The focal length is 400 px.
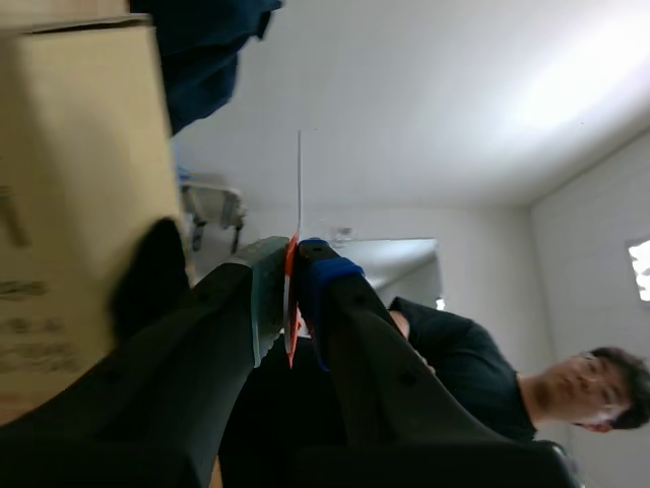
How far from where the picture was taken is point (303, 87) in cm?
137.1

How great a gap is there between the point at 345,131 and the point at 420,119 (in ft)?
1.007

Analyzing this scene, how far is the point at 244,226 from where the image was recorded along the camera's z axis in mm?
2523

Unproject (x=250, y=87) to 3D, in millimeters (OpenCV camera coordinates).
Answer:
(-279, -530, 1363)

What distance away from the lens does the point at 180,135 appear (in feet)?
5.340

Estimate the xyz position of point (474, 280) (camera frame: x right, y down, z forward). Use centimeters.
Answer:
(88.8, 23.7, 245.7)

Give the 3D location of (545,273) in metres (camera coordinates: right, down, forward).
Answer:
(1.306, 0.196, 2.401)

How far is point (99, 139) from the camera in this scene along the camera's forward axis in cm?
13.0

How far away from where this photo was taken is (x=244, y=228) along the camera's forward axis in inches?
99.30

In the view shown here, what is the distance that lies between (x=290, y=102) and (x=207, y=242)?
1.339m

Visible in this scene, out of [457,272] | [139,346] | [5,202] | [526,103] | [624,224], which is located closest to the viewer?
[139,346]

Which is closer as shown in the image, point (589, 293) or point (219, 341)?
point (219, 341)

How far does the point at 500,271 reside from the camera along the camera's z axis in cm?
246.7

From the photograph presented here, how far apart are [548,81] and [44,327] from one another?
1.581 m

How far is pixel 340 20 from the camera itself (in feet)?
3.583

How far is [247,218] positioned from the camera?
8.292 feet

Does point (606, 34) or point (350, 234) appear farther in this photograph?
point (350, 234)

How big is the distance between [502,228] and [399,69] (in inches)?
62.29

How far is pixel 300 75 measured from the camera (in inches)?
51.63

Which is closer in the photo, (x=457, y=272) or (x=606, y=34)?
(x=606, y=34)

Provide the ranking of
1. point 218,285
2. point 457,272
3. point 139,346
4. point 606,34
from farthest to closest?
point 457,272, point 606,34, point 218,285, point 139,346

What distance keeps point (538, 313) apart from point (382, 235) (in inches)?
42.09

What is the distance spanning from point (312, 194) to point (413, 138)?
75.0 cm
